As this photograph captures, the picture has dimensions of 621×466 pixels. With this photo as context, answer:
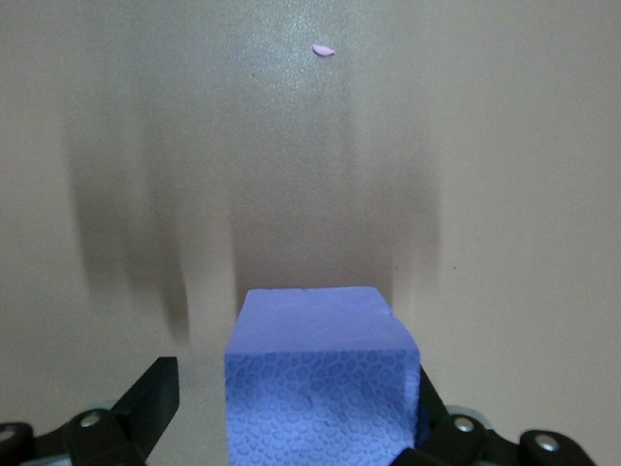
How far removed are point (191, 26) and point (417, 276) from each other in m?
0.143

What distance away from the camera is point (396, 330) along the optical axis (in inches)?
4.88

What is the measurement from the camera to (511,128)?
16.5 cm

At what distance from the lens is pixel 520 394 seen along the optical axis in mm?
186

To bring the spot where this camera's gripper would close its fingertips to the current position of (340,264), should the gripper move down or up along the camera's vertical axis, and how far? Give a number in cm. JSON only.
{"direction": "up", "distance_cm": 5.0}

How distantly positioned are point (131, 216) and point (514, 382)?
7.77 inches

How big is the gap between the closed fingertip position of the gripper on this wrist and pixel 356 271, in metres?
0.056

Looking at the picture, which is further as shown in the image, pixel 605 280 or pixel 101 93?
pixel 605 280

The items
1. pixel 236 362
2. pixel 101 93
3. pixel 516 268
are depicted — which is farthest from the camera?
pixel 516 268

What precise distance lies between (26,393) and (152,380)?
0.295ft

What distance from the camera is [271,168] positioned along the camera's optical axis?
0.162 meters

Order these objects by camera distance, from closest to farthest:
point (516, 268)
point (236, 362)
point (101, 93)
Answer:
point (236, 362) → point (101, 93) → point (516, 268)

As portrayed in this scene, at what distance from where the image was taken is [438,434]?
10.1cm

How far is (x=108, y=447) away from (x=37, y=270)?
108 mm

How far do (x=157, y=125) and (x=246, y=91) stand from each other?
40 mm

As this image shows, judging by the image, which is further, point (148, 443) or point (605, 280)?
point (605, 280)

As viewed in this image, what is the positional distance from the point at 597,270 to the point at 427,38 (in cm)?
13.4

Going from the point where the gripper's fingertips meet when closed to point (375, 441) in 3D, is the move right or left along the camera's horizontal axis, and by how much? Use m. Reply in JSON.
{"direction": "right", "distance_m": 0.029}

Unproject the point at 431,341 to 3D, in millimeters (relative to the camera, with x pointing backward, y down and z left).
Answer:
(-179, 50, -56)

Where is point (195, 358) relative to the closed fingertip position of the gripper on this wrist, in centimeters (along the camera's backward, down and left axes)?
(-0.9, -0.6, 4.4)

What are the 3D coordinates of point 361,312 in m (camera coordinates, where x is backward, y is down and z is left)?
(-0.140, 0.028, -0.018)

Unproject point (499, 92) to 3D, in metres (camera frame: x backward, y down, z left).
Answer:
(-0.162, -0.063, -0.081)

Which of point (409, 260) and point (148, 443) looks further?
point (409, 260)

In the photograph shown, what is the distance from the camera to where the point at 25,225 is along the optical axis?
159 millimetres

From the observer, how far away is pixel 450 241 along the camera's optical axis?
0.171 m

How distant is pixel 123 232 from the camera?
16.2 centimetres

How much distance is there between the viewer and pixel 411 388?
0.373ft
